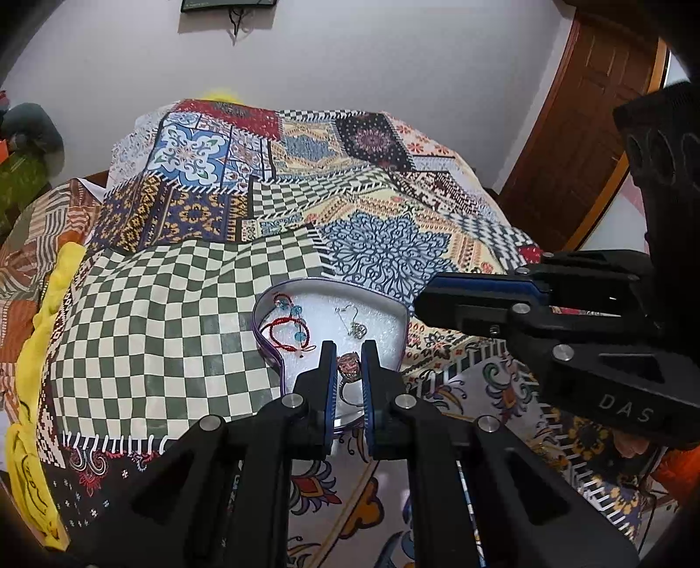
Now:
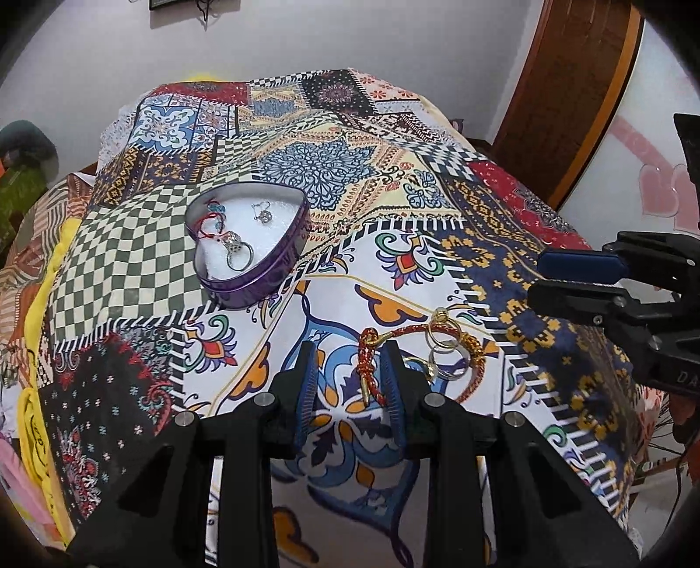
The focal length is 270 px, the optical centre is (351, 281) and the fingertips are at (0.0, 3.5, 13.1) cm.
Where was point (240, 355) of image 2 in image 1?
[342, 492]
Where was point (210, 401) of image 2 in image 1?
[319, 543]
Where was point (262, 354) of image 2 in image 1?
[369, 490]
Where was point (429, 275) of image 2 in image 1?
[523, 404]
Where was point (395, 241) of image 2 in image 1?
[499, 372]
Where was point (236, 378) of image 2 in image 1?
[343, 517]
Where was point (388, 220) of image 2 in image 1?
[488, 346]
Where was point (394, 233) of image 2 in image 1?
[496, 362]
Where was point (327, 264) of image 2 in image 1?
[434, 396]
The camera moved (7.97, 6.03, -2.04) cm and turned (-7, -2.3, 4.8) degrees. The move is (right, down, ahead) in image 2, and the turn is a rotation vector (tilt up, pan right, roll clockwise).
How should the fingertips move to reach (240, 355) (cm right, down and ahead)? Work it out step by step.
Match in image 1: (342, 492)
Lens distortion: too large to triangulate
Depth ~ 15.5 cm
Right of the camera ~ -7.0 cm
Down from the camera ~ 4.7 cm
Offset = (right, down, depth) - fingertips = (-7.0, 4.7, 15.5) - (0.0, 3.5, 13.1) = (-7.0, 1.2, 2.4) cm
Would the fingertips close on that exact spot? no
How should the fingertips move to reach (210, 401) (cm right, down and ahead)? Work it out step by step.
Match in image 1: (319, 543)
Lens distortion: too large to triangulate
Depth ~ 13.1 cm
Right of the camera ~ -8.2 cm
Down from the camera ~ 7.0 cm
Offset = (right, down, depth) - fingertips = (-8.2, 7.0, 13.1) - (0.0, 3.5, 13.1) = (-8.2, 3.5, 0.0) cm
Would the fingertips close on that exact spot? no
